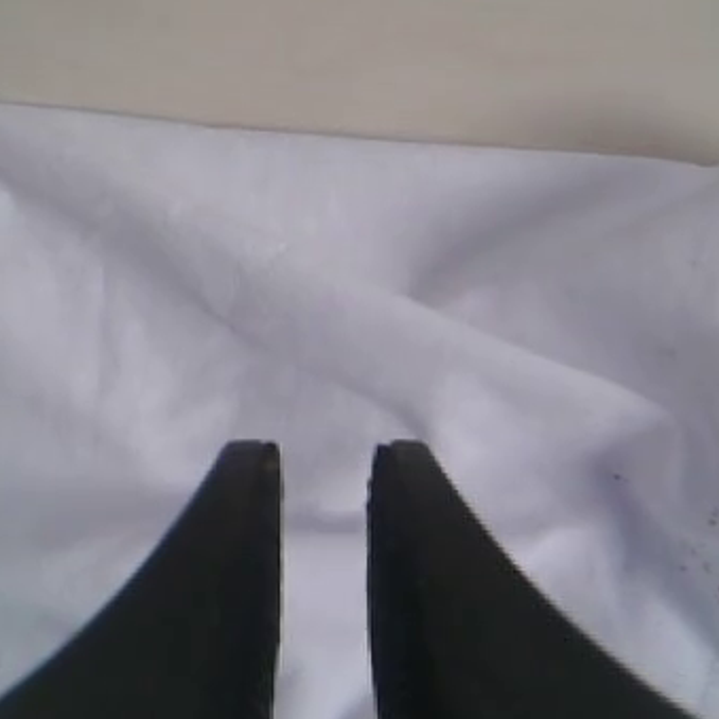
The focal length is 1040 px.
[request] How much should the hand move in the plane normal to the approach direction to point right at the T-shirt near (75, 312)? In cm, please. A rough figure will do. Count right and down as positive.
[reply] -6, 4
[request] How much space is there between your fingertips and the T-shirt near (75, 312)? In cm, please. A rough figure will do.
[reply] 17
